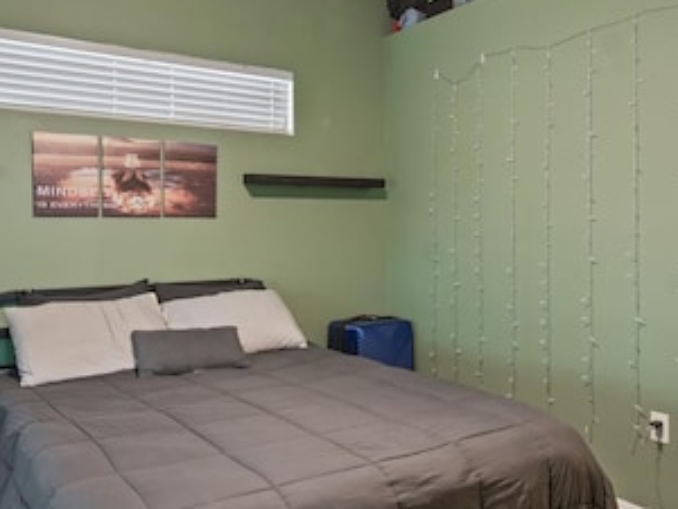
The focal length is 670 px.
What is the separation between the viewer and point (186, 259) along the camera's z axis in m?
3.57

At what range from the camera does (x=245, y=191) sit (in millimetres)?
3770

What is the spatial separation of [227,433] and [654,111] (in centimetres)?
214

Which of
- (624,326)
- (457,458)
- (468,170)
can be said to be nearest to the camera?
(457,458)

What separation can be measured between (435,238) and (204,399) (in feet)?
6.37

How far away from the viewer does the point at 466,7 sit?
3.61 metres

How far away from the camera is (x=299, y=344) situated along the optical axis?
346cm

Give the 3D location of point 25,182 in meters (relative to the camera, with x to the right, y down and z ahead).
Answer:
(-1.47, -0.34, 3.09)

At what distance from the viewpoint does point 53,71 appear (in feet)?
10.3

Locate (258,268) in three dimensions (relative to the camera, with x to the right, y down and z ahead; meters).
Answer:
(-0.46, 0.07, 3.83)

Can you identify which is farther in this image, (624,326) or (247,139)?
(247,139)

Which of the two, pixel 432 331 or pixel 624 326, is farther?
pixel 432 331

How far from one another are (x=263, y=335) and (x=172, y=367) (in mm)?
589

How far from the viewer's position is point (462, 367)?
12.5ft

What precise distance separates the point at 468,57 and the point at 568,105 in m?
0.72

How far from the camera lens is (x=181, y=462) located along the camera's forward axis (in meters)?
1.78

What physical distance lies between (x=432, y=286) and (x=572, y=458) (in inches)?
79.5

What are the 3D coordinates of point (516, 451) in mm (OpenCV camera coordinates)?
(504, 559, 1940)

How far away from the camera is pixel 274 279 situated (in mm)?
3892

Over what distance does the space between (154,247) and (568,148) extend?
2109 mm

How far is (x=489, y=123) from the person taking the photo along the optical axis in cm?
355

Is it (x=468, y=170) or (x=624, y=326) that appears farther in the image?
(x=468, y=170)

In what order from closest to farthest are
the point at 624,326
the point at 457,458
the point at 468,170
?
1. the point at 457,458
2. the point at 624,326
3. the point at 468,170
